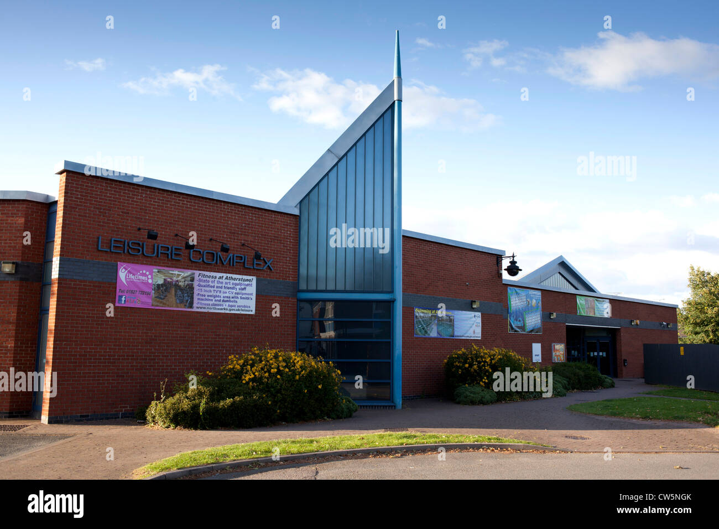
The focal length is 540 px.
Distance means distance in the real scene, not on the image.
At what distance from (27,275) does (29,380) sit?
8.98 ft

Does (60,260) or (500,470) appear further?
(60,260)

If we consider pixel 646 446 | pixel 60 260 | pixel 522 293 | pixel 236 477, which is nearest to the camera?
pixel 236 477

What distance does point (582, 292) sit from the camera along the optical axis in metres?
30.8

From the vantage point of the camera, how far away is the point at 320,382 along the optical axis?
1441 centimetres

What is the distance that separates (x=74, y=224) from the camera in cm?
1336

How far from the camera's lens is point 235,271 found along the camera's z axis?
1612 cm

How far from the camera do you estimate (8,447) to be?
32.8 ft

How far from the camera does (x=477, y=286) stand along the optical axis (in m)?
22.8

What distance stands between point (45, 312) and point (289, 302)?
6724 mm

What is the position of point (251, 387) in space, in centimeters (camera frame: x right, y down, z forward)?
(-270, 309, 1358)

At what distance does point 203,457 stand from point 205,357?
6982 millimetres

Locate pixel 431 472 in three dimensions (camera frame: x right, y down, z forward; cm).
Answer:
(109, 316, 822)

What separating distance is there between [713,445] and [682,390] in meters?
14.4

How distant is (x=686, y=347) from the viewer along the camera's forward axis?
84.8 ft

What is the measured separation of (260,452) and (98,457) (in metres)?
2.76

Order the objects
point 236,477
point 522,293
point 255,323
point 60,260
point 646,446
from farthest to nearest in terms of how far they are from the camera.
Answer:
point 522,293
point 255,323
point 60,260
point 646,446
point 236,477

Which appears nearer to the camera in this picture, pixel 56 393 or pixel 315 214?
pixel 56 393

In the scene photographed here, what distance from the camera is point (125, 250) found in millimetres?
14109

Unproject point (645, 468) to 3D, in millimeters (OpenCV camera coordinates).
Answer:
(4627, 3304, 8742)

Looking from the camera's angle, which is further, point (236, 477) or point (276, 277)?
point (276, 277)

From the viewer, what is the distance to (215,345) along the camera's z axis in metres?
15.5

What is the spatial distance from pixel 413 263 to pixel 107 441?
1235cm
